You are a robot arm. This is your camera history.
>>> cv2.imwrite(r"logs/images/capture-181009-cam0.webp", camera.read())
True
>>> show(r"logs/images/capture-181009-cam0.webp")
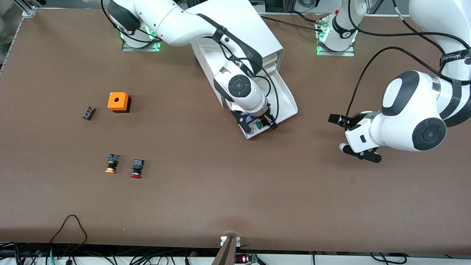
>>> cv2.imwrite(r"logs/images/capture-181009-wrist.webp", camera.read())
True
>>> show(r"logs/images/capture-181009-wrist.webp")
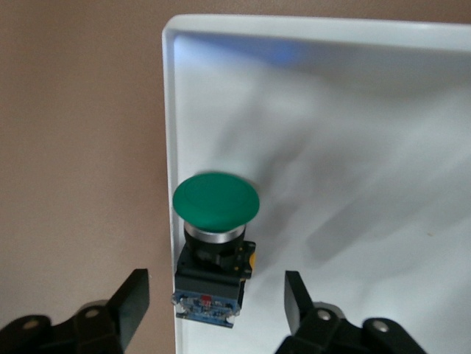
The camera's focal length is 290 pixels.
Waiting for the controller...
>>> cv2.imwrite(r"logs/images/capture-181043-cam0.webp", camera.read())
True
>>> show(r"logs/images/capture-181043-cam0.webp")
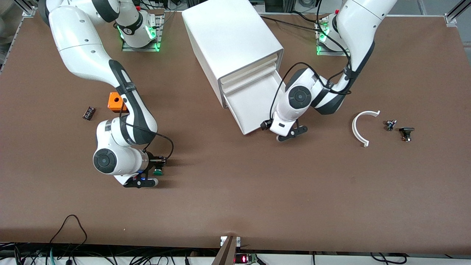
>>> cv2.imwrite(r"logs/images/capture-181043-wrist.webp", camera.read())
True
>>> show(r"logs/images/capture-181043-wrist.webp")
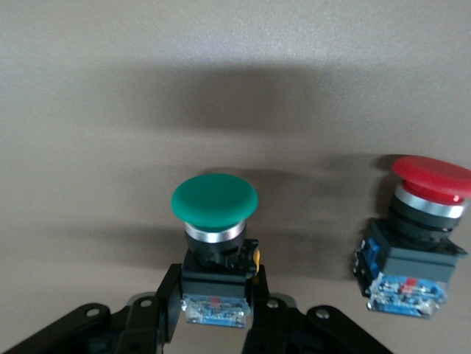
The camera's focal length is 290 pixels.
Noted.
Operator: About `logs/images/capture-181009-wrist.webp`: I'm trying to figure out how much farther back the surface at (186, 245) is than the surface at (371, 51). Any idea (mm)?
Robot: The surface at (186, 245) sits deeper in the scene than the surface at (371, 51), by 38 millimetres.
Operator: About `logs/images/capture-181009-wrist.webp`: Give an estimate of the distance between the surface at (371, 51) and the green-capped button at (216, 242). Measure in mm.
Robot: From the surface at (371, 51) to the green-capped button at (216, 242) it is 130 millimetres.
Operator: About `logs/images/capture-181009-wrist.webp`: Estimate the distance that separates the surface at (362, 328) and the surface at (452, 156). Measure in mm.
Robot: In the real scene, the surface at (362, 328) and the surface at (452, 156) are separated by 118 millimetres, point to point.
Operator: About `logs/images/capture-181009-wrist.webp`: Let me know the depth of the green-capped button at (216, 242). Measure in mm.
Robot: The distance from the camera to the green-capped button at (216, 242) comes out to 159 millimetres.
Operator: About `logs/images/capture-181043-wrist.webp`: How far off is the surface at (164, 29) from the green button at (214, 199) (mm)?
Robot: Measured point to point, the green button at (214, 199) and the surface at (164, 29) are 88 millimetres apart.
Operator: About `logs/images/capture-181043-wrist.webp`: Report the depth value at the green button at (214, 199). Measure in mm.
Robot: The scene depth at the green button at (214, 199) is 125 millimetres.
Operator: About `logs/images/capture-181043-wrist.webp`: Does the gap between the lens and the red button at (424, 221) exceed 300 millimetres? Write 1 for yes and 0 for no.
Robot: 0
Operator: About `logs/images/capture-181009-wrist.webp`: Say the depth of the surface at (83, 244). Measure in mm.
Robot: The z-distance from the camera to the surface at (83, 244) is 283 millimetres.
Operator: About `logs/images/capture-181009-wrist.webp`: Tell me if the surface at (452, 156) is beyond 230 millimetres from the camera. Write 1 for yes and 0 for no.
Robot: 0
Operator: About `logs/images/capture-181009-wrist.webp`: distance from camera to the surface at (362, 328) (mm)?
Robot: The estimated depth of the surface at (362, 328) from the camera is 103 millimetres.
